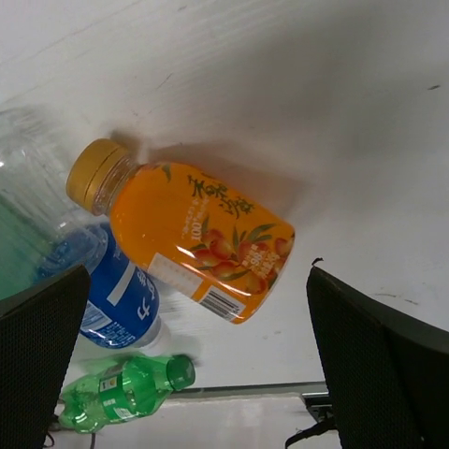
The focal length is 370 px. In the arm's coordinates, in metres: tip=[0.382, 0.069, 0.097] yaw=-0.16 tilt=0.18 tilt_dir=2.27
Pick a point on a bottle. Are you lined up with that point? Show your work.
Bottle: at (184, 226)
Going straight down, the gripper lands at: (210, 212)
Error right in the image ≈ -0.011 m
Error up in the image ≈ -0.005 m
Image right, in the arm's axes = (cos(yaw), sin(yaw)) = (cos(-0.16), sin(-0.16)) = (0.987, -0.159)
Image up, in the arm's axes = (-sin(yaw), cos(yaw)) = (0.159, 0.987)
Move = error right × image right + error up × image up = -0.011 × (0.987, -0.159) + (-0.005) × (0.159, 0.987) = (-0.012, -0.003) m
Goal = tip + move = (0.382, 0.069) + (-0.012, -0.003) = (0.370, 0.066) m
Distance to move = √((-0.012)² + (-0.003)²) = 0.012 m
Lined up (within 0.02 m)? 0.012 < 0.02, so yes
